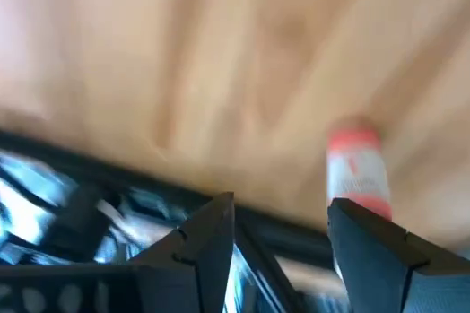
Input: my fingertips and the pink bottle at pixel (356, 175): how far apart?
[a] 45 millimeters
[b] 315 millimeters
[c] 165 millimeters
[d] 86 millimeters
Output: d
